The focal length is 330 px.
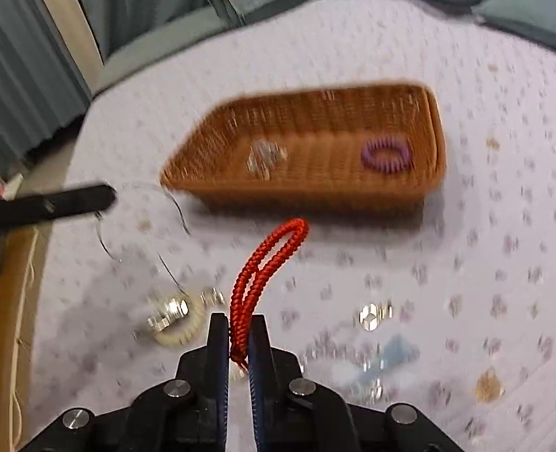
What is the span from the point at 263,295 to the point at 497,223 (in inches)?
8.87

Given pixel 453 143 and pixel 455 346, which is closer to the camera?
pixel 455 346

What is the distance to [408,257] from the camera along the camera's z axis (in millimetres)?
264

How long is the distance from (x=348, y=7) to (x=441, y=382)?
3.267 feet

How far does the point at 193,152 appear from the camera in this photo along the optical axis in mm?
383

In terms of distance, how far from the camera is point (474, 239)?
0.251 metres

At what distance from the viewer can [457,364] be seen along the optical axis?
0.614 feet

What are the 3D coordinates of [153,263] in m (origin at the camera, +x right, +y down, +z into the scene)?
(-0.132, 0.040, 0.331)

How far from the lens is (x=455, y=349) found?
0.641 ft

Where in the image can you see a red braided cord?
(264, 274)

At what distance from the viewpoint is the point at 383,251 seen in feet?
0.907

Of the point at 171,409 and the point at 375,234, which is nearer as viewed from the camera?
the point at 171,409

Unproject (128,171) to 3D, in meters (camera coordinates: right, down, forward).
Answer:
(-0.241, -0.091, 0.492)

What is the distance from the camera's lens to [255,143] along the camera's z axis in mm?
392

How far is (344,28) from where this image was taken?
71.8 centimetres

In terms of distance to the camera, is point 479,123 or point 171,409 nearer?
point 171,409

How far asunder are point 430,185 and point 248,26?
111.2 centimetres

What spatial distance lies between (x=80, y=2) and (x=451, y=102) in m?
2.257
